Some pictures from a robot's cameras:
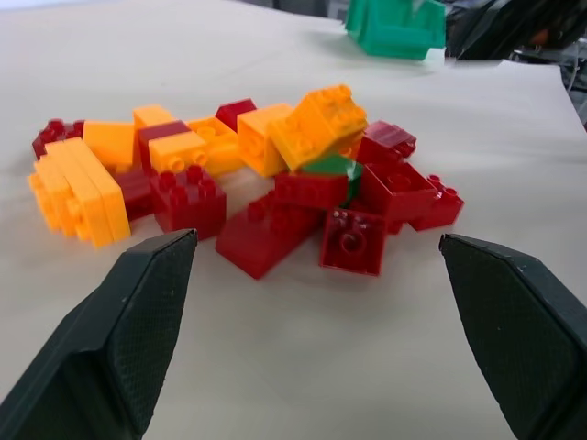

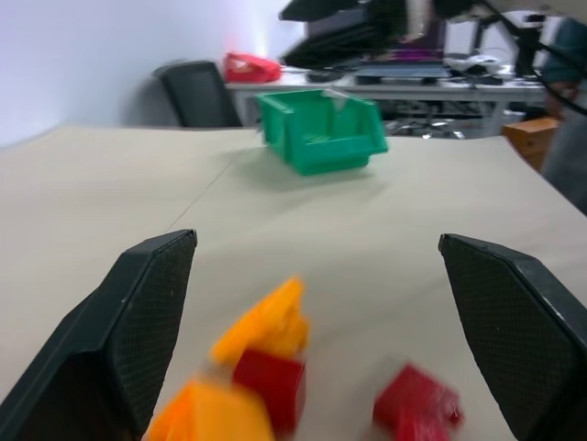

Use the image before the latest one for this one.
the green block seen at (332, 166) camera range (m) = 0.193
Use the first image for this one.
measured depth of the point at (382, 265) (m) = 0.195
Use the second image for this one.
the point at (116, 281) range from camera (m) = 0.067
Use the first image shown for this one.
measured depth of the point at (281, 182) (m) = 0.179
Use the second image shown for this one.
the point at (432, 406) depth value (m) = 0.186
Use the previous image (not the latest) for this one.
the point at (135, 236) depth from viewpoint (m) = 0.191
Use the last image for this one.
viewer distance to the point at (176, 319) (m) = 0.085
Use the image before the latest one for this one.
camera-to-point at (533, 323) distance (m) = 0.065
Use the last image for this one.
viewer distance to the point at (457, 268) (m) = 0.091
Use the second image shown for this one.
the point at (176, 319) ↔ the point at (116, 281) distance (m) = 0.023
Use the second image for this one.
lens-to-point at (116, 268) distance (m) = 0.070
